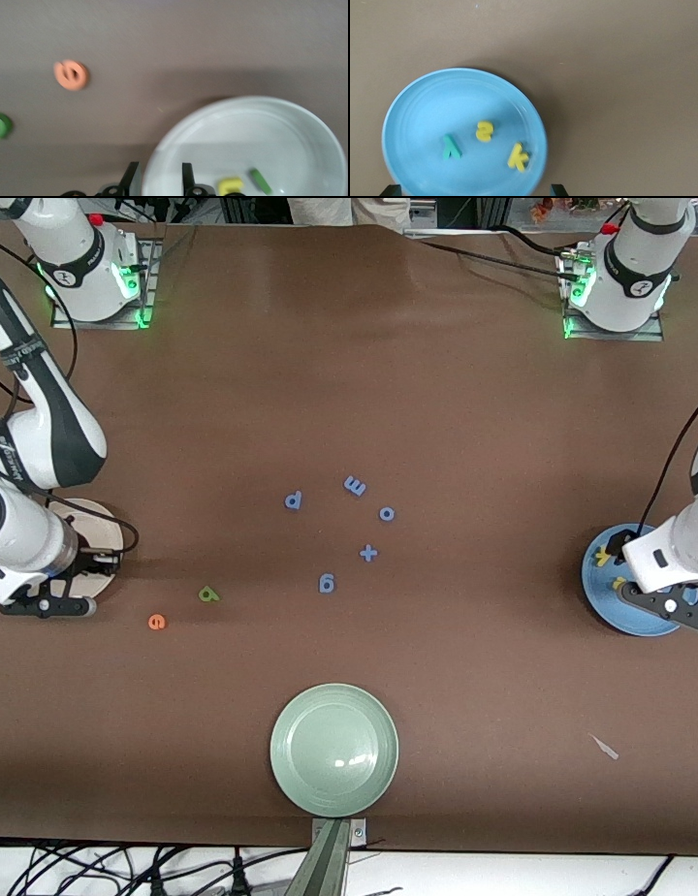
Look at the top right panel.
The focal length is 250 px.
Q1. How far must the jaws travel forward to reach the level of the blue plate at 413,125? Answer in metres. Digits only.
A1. 0.152

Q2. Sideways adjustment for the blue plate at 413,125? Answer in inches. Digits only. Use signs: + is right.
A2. -3.5

